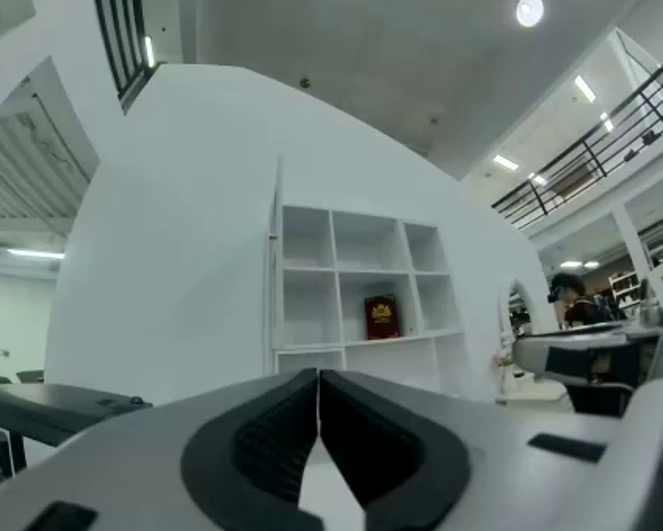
Operator: between point (x=466, y=368) and point (x=267, y=80) which is further from camera
Robot: Point (x=267, y=80).
Operator: Does the gap between the lens and point (x=149, y=215) exceed 1.7 ft?
Robot: Yes.
Operator: Which one is more distant from the lens: point (x=478, y=271) or point (x=245, y=267)?
Robot: Point (x=478, y=271).
Operator: Compute the depth of point (x=362, y=306) in camera coordinates. Measure in feet.
Robot: 4.3 ft.
Operator: How far is point (x=149, y=215) from point (x=511, y=242)? Measure in feet.
Robot: 10.1 ft.
Operator: Taking 10 ft as the threshold, is point (x=511, y=242) beyond it from the camera?
Robot: No.
Operator: If you measured straight from point (x=362, y=306) to point (x=245, y=267) with a ruler, what would you get? Measure in feet.
Robot: 2.2 ft.
